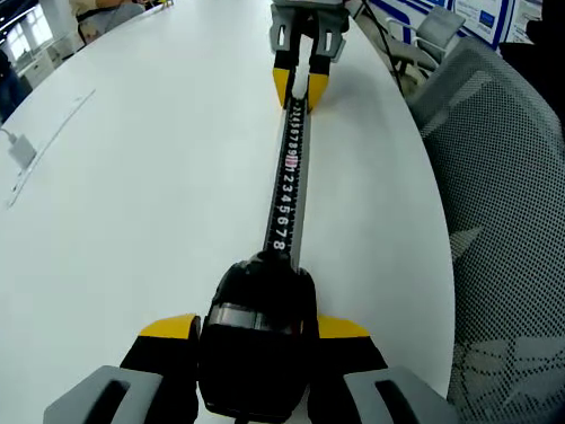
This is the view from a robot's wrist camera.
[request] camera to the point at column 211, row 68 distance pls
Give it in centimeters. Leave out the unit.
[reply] 33.7
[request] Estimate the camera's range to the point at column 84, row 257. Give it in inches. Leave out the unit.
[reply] 6.6
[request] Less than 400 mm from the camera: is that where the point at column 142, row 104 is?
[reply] Yes
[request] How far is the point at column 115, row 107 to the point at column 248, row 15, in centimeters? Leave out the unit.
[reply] 53.9
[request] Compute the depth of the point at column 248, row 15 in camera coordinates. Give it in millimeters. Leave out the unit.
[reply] 547
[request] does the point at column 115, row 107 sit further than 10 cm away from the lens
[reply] Yes
